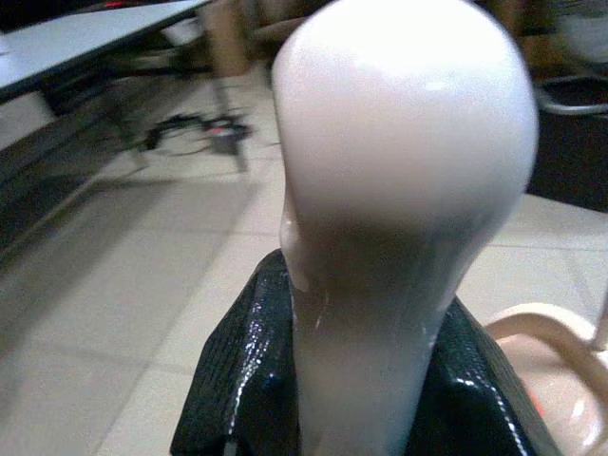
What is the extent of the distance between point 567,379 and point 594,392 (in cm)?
3.6

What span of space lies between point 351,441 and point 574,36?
3.807 feet

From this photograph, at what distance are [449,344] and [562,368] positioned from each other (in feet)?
2.348

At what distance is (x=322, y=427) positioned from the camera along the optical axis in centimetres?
6.1

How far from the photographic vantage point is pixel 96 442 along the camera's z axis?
32.59 inches

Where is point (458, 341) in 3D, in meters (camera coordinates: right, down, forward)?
(0.024, 0.018, 0.060)

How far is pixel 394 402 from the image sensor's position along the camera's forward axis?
0.191ft

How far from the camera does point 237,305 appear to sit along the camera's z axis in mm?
68

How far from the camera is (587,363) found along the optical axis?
0.586m

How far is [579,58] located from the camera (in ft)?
3.033

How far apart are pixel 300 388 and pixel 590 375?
71.0 centimetres

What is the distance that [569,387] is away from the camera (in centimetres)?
61.1

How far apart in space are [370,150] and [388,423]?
0.042m

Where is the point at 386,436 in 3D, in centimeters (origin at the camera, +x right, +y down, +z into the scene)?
(1.3, 3.3, 6.1)

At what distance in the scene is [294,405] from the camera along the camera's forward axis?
6.0cm

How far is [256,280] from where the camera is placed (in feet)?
0.231

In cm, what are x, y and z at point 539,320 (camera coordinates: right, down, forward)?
(37.8, 15.1, 62.5)
